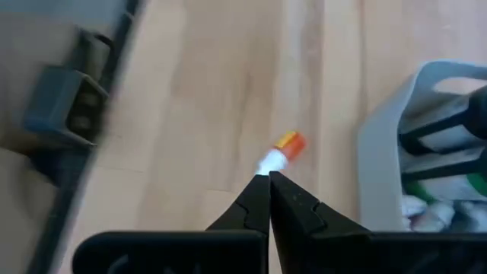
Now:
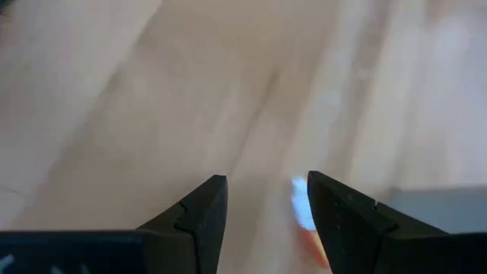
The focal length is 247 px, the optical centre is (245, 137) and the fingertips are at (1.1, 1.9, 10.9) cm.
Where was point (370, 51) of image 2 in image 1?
[312, 38]
